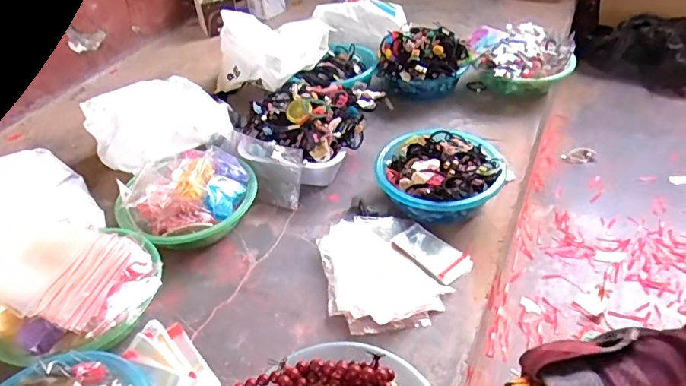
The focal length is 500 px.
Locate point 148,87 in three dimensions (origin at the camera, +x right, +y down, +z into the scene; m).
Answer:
(-0.431, -0.235, 1.118)

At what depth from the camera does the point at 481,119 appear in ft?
3.847

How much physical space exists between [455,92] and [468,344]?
698mm

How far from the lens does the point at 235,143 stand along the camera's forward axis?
3.226 feet

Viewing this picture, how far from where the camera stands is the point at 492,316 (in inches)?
37.62

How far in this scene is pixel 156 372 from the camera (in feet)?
2.073

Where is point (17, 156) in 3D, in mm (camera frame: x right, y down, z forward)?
(-657, -73, 1020)

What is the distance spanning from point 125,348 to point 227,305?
0.154m

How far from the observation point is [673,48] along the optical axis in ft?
5.169

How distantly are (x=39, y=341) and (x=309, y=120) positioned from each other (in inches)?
21.98

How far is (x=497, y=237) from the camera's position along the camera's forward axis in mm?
869

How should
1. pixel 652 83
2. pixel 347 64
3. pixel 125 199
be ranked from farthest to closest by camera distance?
pixel 652 83 > pixel 347 64 > pixel 125 199

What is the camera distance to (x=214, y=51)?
1527 millimetres

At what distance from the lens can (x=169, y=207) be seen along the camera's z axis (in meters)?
0.844

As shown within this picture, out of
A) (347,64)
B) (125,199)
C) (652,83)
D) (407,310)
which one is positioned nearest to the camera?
(407,310)

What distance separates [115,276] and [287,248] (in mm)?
284

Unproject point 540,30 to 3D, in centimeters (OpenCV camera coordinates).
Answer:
(47.8, -39.3, 122.2)

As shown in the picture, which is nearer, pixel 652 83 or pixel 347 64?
pixel 347 64

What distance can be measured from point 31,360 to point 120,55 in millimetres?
1135

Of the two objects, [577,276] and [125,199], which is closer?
[125,199]

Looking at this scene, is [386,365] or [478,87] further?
[478,87]

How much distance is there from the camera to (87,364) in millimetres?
609

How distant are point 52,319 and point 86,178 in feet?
1.555
